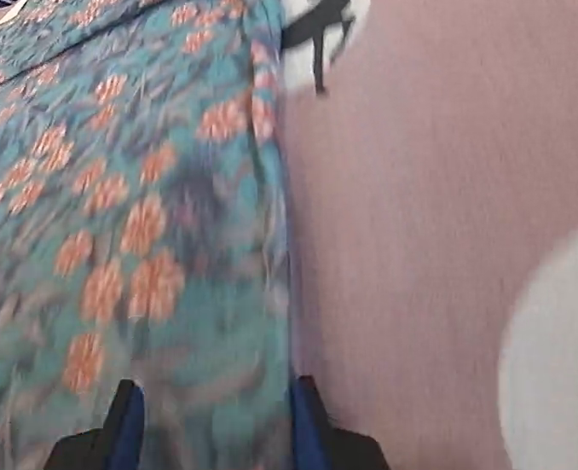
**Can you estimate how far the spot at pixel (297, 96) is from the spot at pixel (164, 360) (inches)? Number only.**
4.1

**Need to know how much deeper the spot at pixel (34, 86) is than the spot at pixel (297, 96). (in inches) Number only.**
5.2

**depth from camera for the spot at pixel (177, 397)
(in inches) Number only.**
5.1

